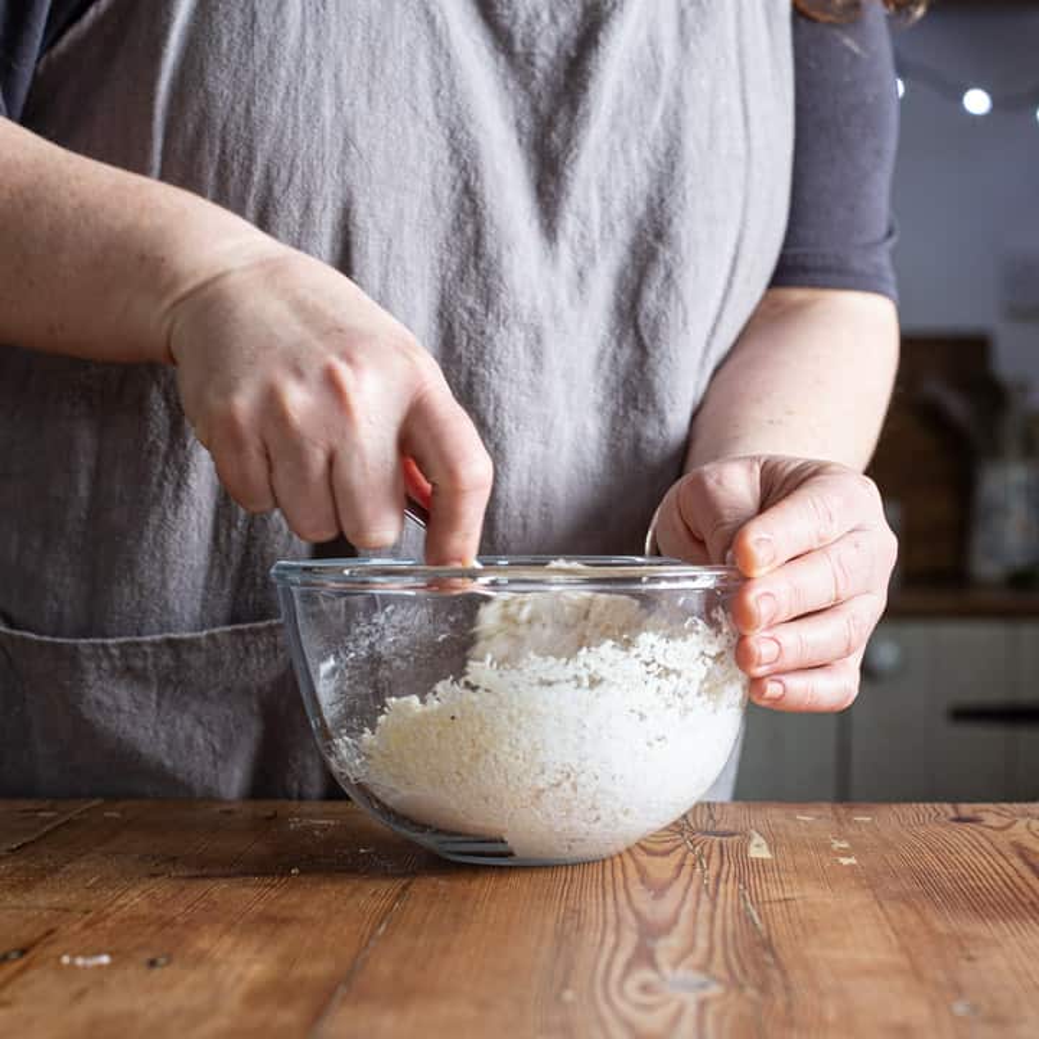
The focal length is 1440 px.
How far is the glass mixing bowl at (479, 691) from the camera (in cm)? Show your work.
Edge pixels: (306, 715), (745, 709)
Actual span ≈ 17.8 cm
Span in the image = √((745 - 306)² + (715 - 709)²) = 439 px
Distance from the camera = focal length × actual span / span in the image = 1440 × 17.8 / 439 = 58.4 cm
